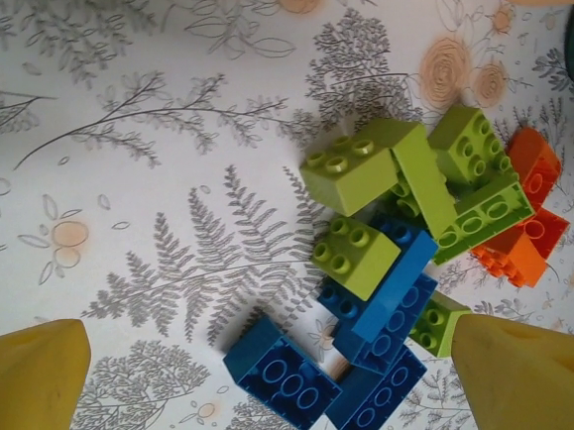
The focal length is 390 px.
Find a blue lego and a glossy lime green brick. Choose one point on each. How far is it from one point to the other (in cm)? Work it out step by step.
Blue lego: pixel (265, 363), depth ≈ 18.9 cm
Glossy lime green brick: pixel (355, 254), depth ≈ 18.8 cm
Difference across the image ≈ 7.0 cm
Depth difference = 18.9 - 18.8 = 0.1 cm
Distance = √(difference across the image² + depth difference²) = √(7.0² + 0.1²) = 7.0 cm
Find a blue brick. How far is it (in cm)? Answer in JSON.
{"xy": [362, 316], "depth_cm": 19.4}
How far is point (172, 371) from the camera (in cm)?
19.0
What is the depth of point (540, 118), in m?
0.270
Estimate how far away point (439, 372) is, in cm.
29.3
